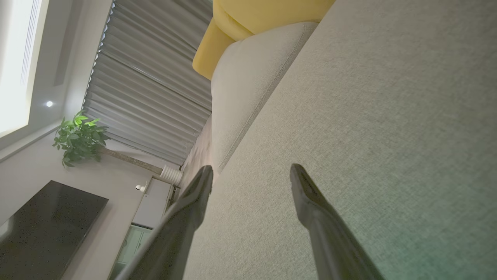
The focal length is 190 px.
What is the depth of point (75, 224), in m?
2.126
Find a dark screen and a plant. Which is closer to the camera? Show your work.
Dark screen: pixel (42, 230), depth: about 189.7 cm
Plant: pixel (78, 138), depth: about 274.5 cm
Compare the depths: 189.7 < 274.5
Answer: dark screen
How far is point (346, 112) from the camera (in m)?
0.182
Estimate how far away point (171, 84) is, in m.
3.434
